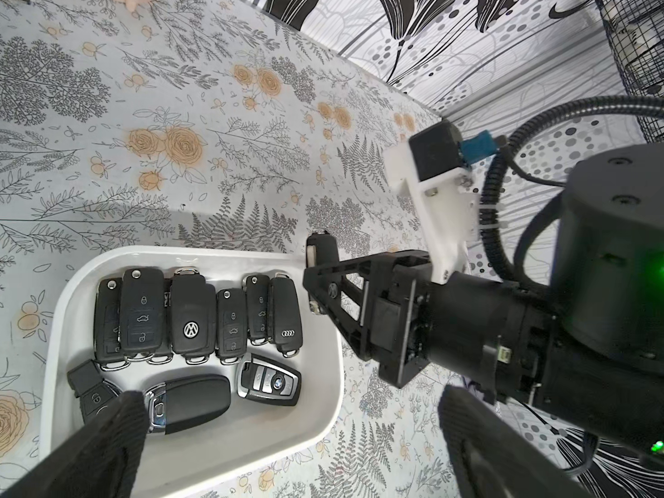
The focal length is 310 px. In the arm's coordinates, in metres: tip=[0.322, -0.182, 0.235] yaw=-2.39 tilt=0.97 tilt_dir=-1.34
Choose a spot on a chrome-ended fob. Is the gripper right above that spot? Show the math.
Chrome-ended fob: at (269, 381)
Spot straight below the gripper: (138, 362)
Offset right in the picture ≈ 0.130 m
Offset up in the picture ≈ -0.023 m
Picture right, in the arm's axes = (cos(yaw), sin(yaw)) = (cos(-2.39), sin(-2.39)) = (-0.731, -0.683)
Picture up, in the arm's axes = (-sin(yaw), cos(yaw)) = (0.683, -0.731)
Move = offset right × picture right + offset up × picture up = 0.130 × (-0.731, -0.683) + (-0.023) × (0.683, -0.731) = (-0.111, -0.072) m
New position = tip + move = (0.322, -0.182) + (-0.111, -0.072) = (0.211, -0.254) m
Distance to move = √((-0.111)² + (-0.072)²) = 0.132 m
Lined up (within 0.02 m)? 0.132 ≥ 0.02, so no
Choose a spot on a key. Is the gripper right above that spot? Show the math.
Key: at (142, 297)
Spot straight below the gripper: (138, 362)
Offset right in the picture ≈ -0.008 m
Offset up in the picture ≈ 0.049 m
Picture right, in the arm's axes = (cos(yaw), sin(yaw)) = (cos(-2.39), sin(-2.39)) = (-0.731, -0.683)
Picture up, in the arm's axes = (-sin(yaw), cos(yaw)) = (0.683, -0.731)
Move = offset right × picture right + offset up × picture up = -0.008 × (-0.731, -0.683) + 0.049 × (0.683, -0.731) = (0.039, -0.030) m
New position = tip + move = (0.322, -0.182) + (0.039, -0.030) = (0.361, -0.212) m
Distance to move = √(0.039² + (-0.030)²) = 0.049 m
Lined up (within 0.02 m)? 0.049 ≥ 0.02, so no
